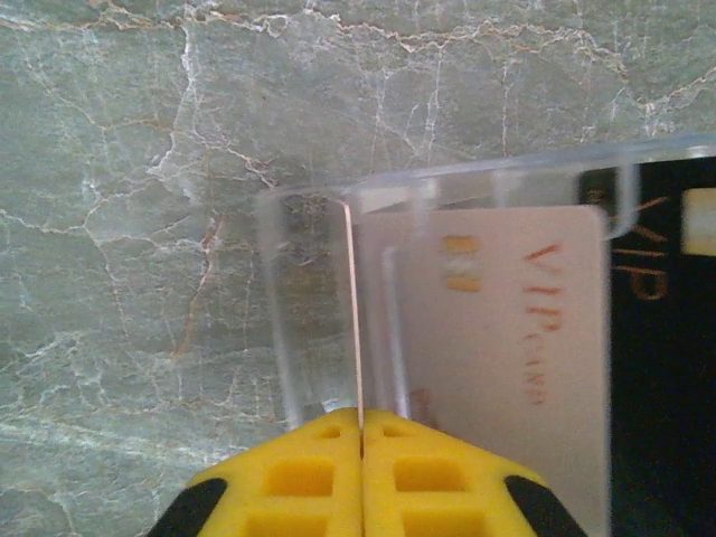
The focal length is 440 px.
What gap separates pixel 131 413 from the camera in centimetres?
12.7

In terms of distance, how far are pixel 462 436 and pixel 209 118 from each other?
0.102 m

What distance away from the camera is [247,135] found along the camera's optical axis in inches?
4.80

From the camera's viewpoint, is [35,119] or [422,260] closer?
[422,260]

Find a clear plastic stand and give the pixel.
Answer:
[326, 291]

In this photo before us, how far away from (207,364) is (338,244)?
0.053m

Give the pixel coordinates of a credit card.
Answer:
(356, 324)

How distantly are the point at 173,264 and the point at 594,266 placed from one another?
10.6cm

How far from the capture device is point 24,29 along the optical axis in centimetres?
10.8

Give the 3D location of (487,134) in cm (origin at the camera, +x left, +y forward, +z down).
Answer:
(-3.9, 13.6, -4.0)

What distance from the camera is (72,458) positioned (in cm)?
12.6

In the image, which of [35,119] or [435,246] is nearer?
[435,246]

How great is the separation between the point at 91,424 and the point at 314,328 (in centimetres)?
7.0

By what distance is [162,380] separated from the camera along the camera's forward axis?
0.128 metres

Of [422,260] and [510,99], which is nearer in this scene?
[422,260]

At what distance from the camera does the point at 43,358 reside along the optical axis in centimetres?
12.0

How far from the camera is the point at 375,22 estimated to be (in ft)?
0.406

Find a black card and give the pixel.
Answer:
(660, 337)

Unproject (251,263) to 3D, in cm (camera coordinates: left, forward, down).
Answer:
(3.2, 12.7, 0.0)

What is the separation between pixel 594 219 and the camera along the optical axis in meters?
0.061
